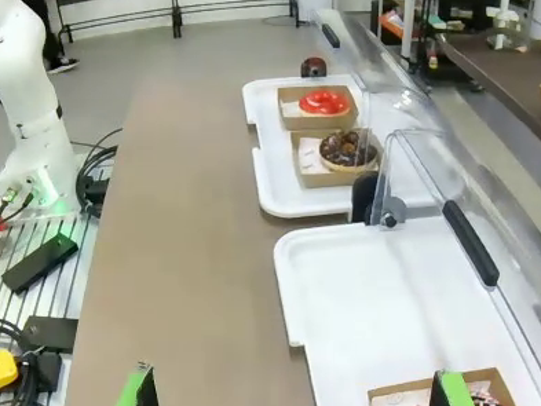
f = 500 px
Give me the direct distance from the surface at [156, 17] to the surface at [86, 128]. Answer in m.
~1.86m
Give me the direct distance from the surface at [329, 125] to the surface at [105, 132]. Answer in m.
~2.14m
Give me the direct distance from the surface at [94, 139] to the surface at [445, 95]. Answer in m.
~2.16m
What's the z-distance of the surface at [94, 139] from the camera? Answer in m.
~2.66m
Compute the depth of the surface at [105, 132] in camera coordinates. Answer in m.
~2.74m
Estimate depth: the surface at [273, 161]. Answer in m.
~0.82m
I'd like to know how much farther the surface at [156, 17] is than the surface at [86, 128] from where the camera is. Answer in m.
~1.40m
